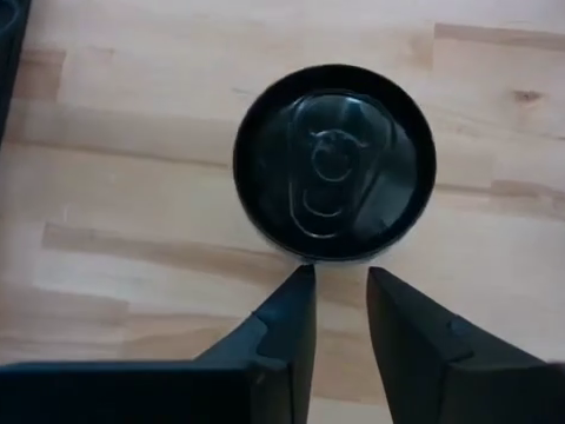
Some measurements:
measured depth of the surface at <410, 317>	0.072 m
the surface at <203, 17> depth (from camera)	0.286 m
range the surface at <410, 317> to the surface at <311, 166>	0.069 m
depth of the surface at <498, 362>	0.056 m
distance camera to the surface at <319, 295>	0.251 m
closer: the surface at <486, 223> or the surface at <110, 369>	The surface at <110, 369>
